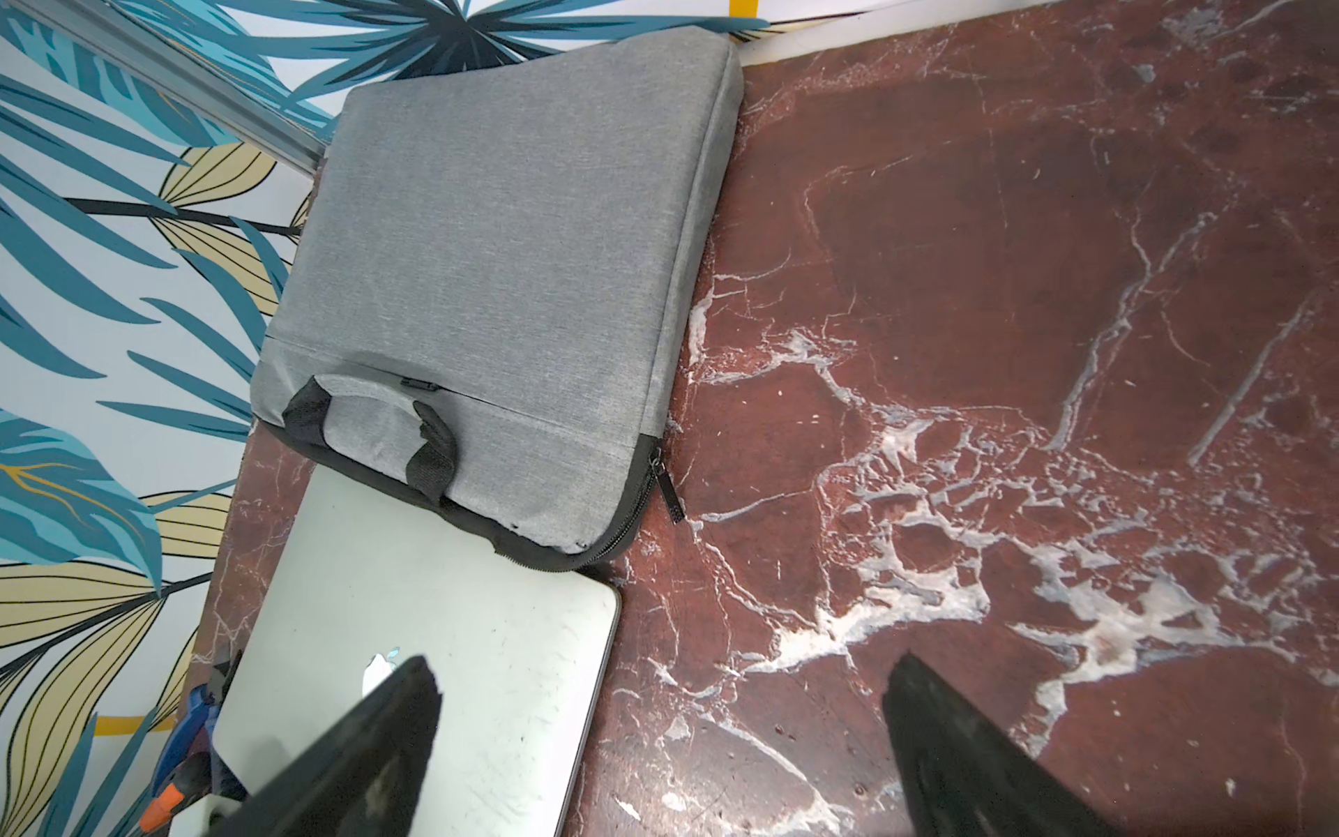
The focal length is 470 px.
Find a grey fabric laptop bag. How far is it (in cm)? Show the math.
Pixel: (476, 335)
Endpoints: (456, 525), (521, 64)
Apparent size = √((521 - 456)² + (525 - 64)²) = 466 px
True size ≈ 29.8 cm
Depth = focal length × true size / apparent size = 470 × 29.8 / 466 = 30.1 cm
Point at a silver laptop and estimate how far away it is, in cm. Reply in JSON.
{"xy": [388, 588], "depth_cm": 33.4}
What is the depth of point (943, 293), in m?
0.23
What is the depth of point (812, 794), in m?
0.21
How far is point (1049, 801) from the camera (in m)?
0.06
